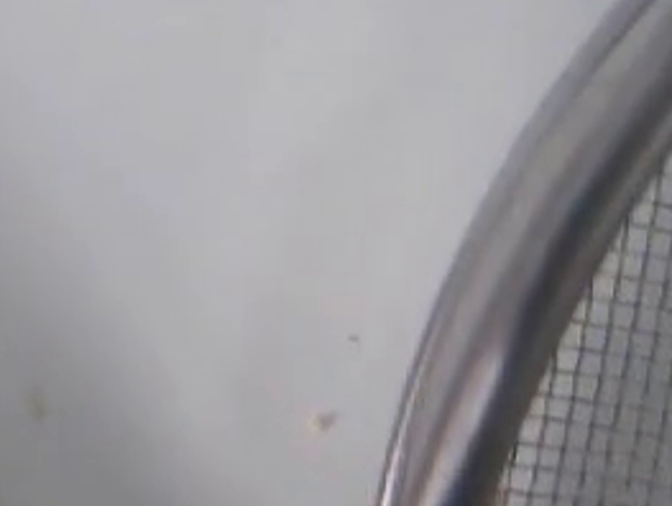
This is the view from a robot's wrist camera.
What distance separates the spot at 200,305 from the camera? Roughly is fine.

Approximately 14 cm.

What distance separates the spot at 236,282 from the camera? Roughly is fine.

Approximately 14 cm.

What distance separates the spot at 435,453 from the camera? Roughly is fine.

Approximately 9 cm.

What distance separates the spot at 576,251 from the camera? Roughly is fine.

Approximately 9 cm.

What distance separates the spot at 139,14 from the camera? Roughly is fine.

Approximately 13 cm.

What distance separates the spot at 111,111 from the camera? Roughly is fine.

Approximately 13 cm.

